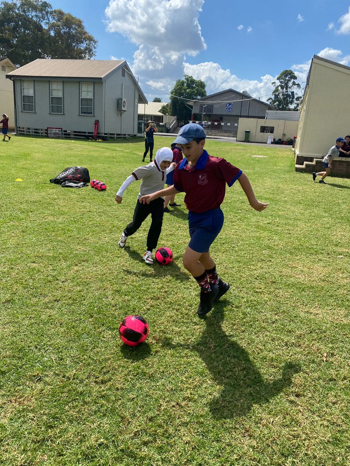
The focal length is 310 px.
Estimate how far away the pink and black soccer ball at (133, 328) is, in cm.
289.5
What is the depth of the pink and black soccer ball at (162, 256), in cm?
469.1
